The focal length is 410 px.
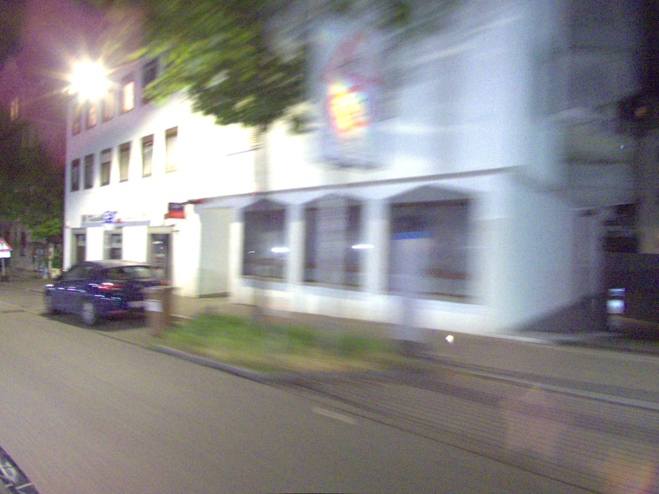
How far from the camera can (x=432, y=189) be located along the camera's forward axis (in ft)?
26.5

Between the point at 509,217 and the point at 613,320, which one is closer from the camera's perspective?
the point at 509,217

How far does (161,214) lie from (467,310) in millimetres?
11522

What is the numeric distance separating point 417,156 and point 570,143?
11.8 ft

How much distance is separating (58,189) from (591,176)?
25.0m

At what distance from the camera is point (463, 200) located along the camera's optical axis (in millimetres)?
7859

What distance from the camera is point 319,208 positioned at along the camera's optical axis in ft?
33.3

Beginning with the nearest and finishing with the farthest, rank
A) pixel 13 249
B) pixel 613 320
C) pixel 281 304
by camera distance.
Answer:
pixel 281 304, pixel 613 320, pixel 13 249

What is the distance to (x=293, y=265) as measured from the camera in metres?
10.5

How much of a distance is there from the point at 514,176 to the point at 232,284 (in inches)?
396

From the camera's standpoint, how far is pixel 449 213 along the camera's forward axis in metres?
8.02

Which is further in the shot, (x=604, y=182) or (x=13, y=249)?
(x=13, y=249)

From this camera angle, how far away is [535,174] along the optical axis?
7.52 metres

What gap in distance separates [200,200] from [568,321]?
1122cm

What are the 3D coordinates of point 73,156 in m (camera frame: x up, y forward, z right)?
(4.54, 20.80, -13.23)

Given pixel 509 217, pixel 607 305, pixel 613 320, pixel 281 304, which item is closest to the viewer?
pixel 509 217

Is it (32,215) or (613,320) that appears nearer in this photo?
(613,320)

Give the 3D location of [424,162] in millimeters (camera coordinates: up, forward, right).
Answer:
(1508, 7627, 1756)

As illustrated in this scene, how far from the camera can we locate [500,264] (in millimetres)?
7275

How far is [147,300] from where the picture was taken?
7.92 metres

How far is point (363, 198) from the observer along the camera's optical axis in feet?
30.2

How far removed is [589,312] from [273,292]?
443 inches

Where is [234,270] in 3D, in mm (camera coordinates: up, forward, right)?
(-828, 14564, -3373)
